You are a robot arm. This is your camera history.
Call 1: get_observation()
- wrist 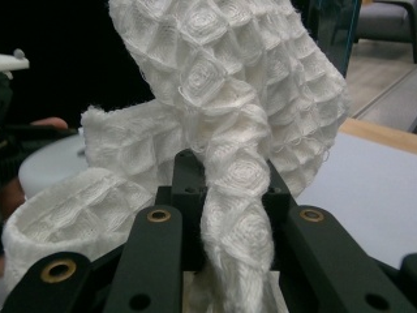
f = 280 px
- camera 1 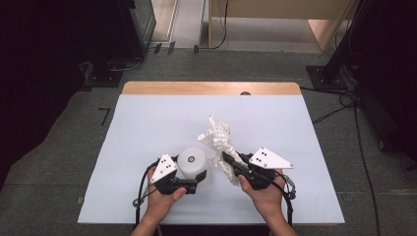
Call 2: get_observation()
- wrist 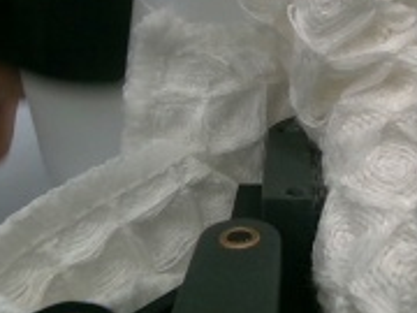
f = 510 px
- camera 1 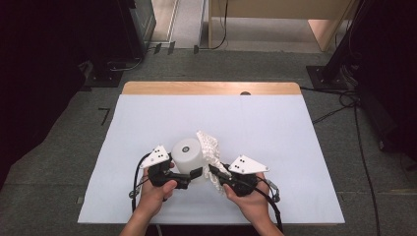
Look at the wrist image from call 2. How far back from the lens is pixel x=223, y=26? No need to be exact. The picture puts pixel x=223, y=26 at a depth of 10 centimeters.
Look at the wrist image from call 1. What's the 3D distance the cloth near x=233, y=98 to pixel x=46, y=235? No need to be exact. A straight line from the cloth near x=233, y=98 to pixel x=46, y=235 would be 7 centimeters long.
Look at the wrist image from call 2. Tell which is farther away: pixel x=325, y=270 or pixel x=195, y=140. Comparing how far pixel x=325, y=270 and pixel x=195, y=140 are from the camera, the farther is pixel x=195, y=140.
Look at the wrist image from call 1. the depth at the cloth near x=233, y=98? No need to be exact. The cloth near x=233, y=98 is at a depth of 9 centimeters.
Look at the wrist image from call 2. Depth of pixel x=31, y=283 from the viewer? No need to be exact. The z-distance from the camera to pixel x=31, y=283 is 10 centimeters.
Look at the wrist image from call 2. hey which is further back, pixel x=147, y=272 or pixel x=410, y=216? Comparing pixel x=410, y=216 and pixel x=147, y=272, the more distant object is pixel x=147, y=272.
